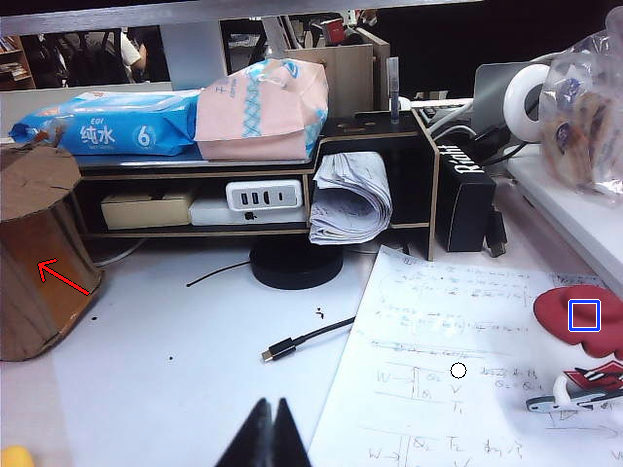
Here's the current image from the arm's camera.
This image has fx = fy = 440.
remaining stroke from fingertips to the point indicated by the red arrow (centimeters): 23
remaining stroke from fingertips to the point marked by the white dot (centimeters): 17
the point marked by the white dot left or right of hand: right
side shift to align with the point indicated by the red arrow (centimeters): left: 22
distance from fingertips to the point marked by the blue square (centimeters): 24
